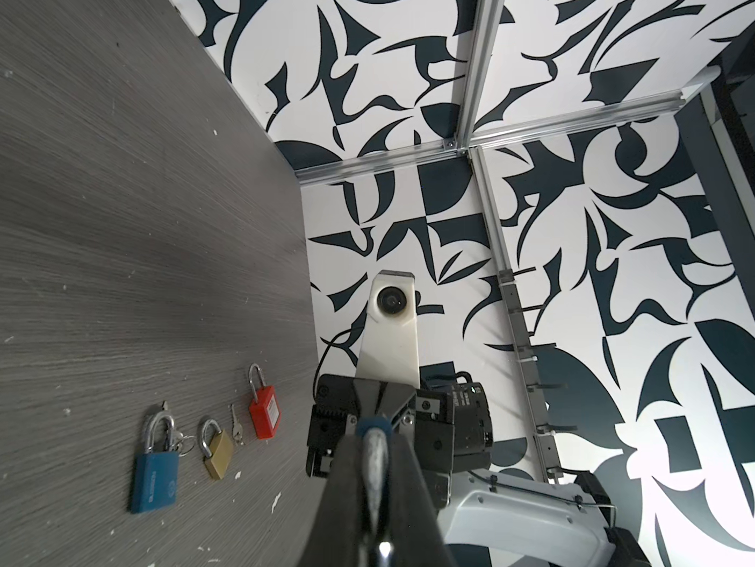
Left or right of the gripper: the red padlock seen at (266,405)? Should be left.
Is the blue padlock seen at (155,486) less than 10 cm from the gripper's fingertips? no
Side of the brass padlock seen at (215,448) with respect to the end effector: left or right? Pretty sure it's left.
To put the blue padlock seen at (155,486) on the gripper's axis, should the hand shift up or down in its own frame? The gripper should go down.
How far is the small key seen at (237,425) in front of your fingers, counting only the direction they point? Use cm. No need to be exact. 22 cm along the approach axis.
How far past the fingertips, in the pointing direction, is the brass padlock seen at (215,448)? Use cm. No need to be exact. 17 cm more.
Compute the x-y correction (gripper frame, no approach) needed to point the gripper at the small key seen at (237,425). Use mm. You'd move 148 mm left and 261 mm down.
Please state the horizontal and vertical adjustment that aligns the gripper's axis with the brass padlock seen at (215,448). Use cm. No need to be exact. It's 15 cm left and 23 cm down.
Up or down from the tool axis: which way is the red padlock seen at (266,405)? Move the gripper down.
